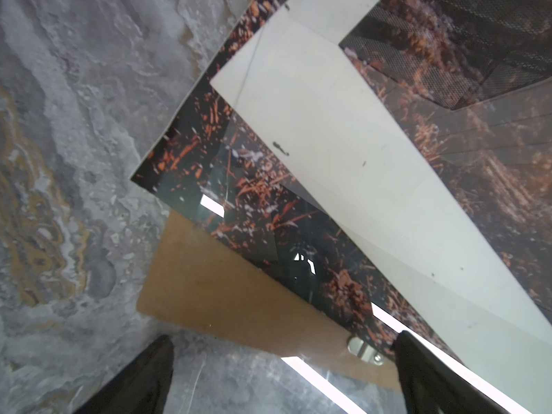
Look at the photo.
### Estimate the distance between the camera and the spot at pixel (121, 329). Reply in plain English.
The distance from the camera to the spot at pixel (121, 329) comes out to 9.7cm.

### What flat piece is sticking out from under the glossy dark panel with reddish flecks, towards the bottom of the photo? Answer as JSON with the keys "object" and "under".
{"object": "brown board", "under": "glossy dark panel with reddish flecks"}

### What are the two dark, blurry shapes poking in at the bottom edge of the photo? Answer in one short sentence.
They are the fingers of the gripper.

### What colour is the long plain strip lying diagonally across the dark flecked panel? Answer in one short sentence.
The strip is white.

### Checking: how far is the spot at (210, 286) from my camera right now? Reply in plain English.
From where the picture was taken, the spot at (210, 286) is about 10.1cm away.

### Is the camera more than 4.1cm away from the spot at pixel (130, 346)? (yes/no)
yes

